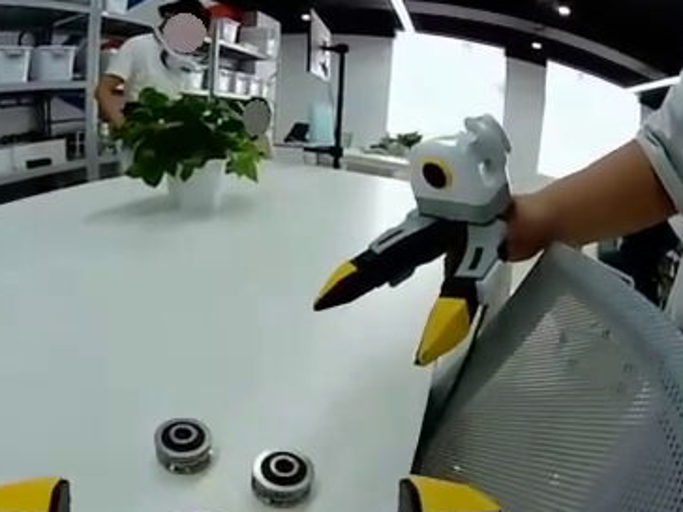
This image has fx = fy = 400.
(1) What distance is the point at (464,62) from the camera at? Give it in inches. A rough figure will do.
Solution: 192
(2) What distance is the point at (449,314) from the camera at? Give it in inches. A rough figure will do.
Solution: 10
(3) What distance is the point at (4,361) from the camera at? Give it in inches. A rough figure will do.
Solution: 11
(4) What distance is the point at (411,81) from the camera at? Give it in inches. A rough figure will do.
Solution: 203
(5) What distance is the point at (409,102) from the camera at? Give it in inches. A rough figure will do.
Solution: 205
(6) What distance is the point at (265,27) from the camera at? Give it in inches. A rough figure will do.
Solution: 162
